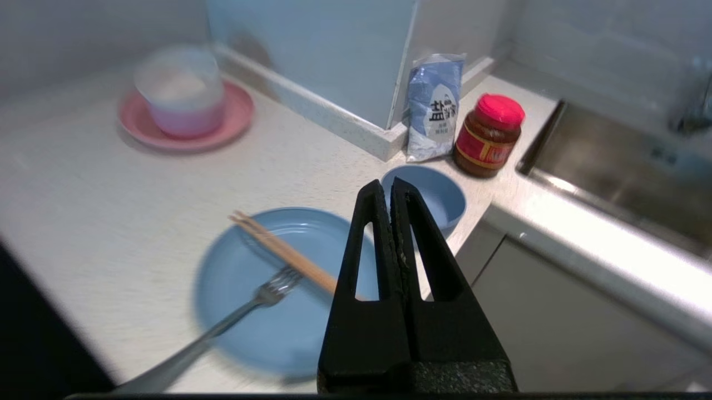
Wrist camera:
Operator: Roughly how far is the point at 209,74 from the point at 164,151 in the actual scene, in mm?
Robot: ~135mm
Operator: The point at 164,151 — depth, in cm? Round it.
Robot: ~55cm
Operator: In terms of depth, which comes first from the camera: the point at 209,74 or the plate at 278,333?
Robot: The plate at 278,333
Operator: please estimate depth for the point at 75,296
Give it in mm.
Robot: ~375mm
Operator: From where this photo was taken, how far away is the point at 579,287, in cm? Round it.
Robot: ~54cm
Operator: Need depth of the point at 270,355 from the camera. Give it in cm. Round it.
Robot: ~34cm
